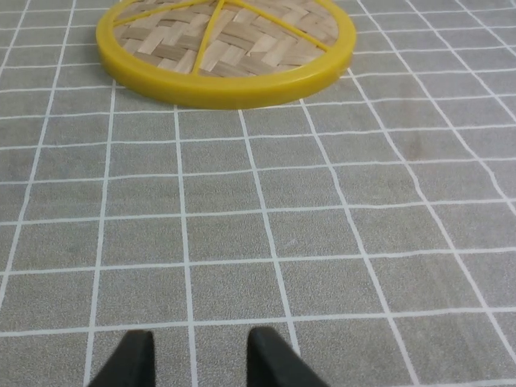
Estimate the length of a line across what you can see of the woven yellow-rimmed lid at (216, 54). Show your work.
Actual span ≈ 20.3 cm
Opposite edges: (100, 54), (350, 54)
Apparent span = 350 - 100 = 250 px
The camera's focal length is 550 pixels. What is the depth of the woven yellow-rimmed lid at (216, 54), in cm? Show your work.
Depth = focal length · actual span / apparent span = 550 · 20.3 / 250 = 44.7 cm
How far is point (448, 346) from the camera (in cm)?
25.6
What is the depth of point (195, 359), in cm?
25.5
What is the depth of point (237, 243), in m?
0.31
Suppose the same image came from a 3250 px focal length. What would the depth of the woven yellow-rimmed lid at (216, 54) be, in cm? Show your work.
Depth = focal length · actual span / apparent span = 3250 · 20.3 / 250 = 263.9 cm
